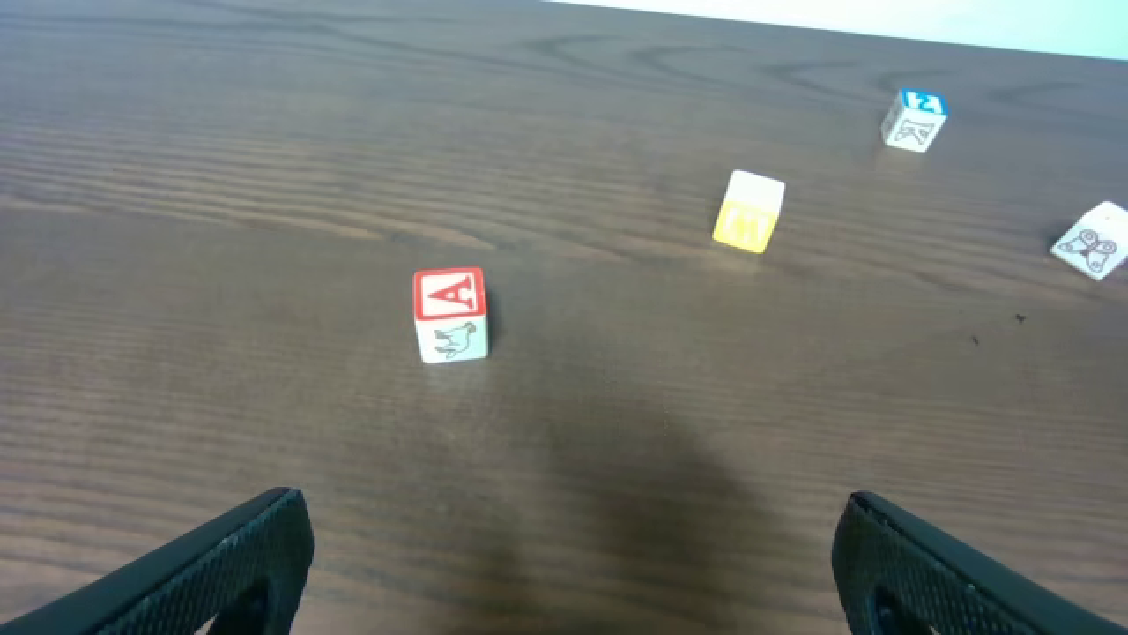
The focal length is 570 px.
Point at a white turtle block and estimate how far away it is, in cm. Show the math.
Location: (913, 120)
Edges: (892, 108), (937, 132)
Apparent span = √((937 - 892)² + (132 - 108)²) = 51 px
Actual span ≈ 3.5 cm
Depth = focal length × actual span / apparent span = 570 × 3.5 / 51 = 39.1 cm
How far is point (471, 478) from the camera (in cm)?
22.6
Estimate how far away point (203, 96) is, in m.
0.39
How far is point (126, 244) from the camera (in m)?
0.29
